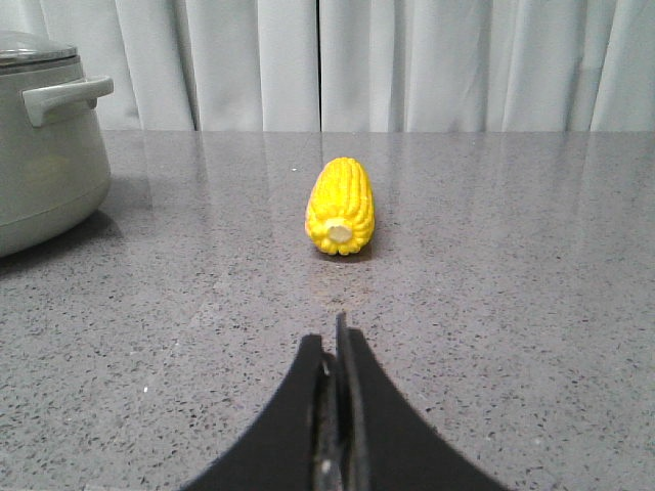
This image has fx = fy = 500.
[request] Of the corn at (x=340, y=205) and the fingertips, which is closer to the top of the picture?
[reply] The corn at (x=340, y=205)
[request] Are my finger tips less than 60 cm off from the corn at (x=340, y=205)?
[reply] Yes
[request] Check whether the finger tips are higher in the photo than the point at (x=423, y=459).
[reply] Yes
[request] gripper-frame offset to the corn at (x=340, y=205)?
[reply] Right: 0.7 cm / down: 3.6 cm / forward: 24.4 cm
